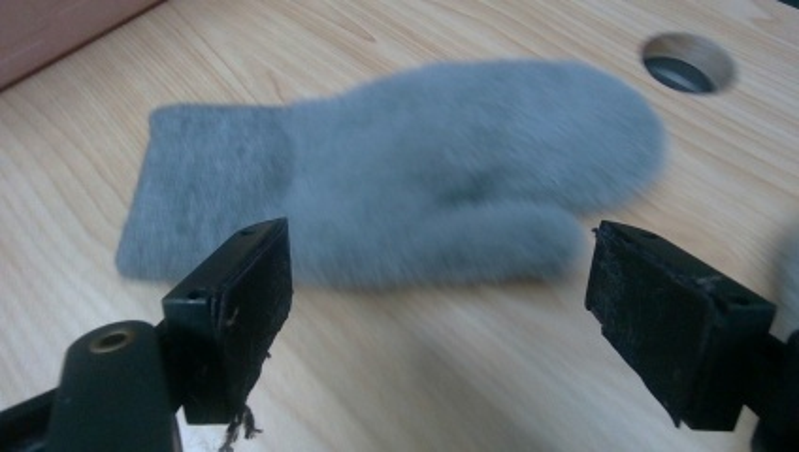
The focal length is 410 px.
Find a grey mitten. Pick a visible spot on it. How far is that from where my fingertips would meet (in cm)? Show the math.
Where the fingertips would meet: at (431, 249), depth: about 11.2 cm
Grey mitten: at (430, 174), depth: about 16.2 cm
Forward = object depth - fingertip depth = 16.2 - 11.2 = 5.0 cm
Right of the fingertips: about 0.4 cm
Down from the fingertips: about -2.7 cm
Straight-line distance = sqrt(forward^2 + right^2 + down^2) = sqrt(5.0^2 + 0.4^2 + (-2.7)^2) = 5.7 cm
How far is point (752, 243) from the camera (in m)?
0.17
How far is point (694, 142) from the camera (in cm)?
20.1
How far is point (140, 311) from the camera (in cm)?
16.4
